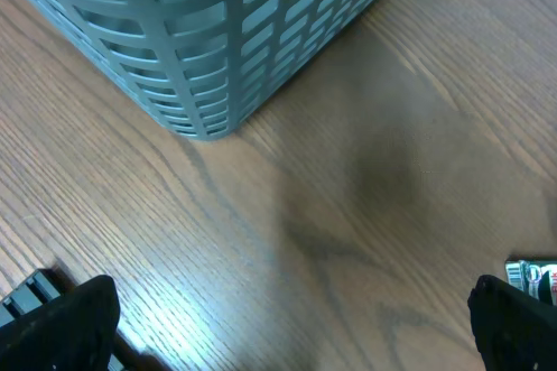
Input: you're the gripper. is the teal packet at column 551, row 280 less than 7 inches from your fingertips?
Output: No.
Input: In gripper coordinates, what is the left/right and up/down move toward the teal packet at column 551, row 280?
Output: Right by 9.3 inches / down by 6.4 inches.
